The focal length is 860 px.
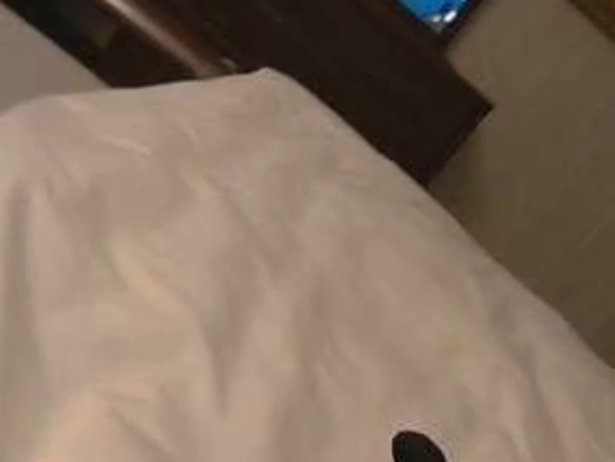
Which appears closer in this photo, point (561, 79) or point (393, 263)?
point (393, 263)

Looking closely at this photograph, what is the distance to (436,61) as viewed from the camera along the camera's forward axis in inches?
112.38

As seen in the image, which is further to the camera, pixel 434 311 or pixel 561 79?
pixel 561 79

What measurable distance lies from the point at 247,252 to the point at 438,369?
0.185m

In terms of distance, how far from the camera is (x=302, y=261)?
0.612 metres

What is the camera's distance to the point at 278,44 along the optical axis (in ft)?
9.442

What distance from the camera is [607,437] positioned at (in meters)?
0.840

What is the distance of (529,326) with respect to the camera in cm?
109.9

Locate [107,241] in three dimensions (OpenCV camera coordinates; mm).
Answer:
(-95, 6, 420)

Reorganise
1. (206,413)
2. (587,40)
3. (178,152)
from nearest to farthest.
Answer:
(206,413), (178,152), (587,40)

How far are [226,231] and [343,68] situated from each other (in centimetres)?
240.1

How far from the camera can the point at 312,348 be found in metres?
0.475

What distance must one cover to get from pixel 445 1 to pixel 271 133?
7.991ft

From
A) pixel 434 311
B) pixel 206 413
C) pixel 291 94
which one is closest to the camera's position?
pixel 206 413

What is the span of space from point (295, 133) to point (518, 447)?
622 millimetres

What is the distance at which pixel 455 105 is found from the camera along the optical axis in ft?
9.441

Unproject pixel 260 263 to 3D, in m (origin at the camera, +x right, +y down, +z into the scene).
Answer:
(-0.028, 0.021, 0.533)

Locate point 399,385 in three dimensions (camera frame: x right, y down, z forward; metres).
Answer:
(0.059, 0.097, 0.533)

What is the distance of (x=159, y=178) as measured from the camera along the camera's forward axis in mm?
551

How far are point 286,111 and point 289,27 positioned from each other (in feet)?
5.600

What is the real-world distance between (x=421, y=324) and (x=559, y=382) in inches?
11.56

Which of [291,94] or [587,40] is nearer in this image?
[291,94]

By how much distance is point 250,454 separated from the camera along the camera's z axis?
0.342 metres
